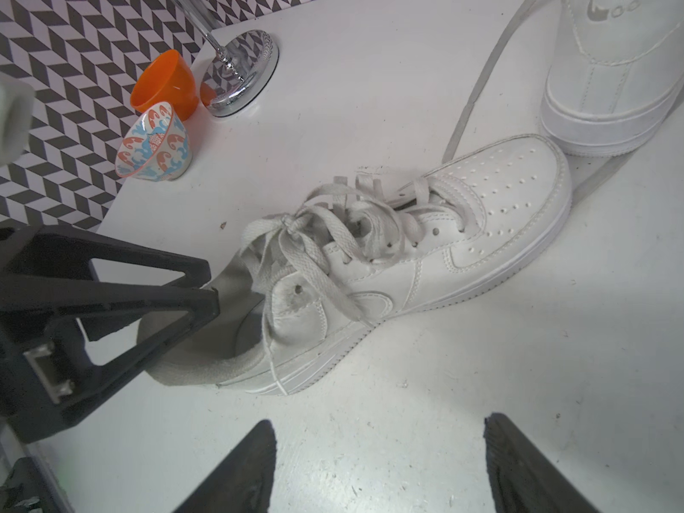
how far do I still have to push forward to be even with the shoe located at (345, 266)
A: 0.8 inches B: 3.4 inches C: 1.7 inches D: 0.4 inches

B

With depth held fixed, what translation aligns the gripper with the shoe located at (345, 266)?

Left by 0.5 inches / up by 0.5 inches

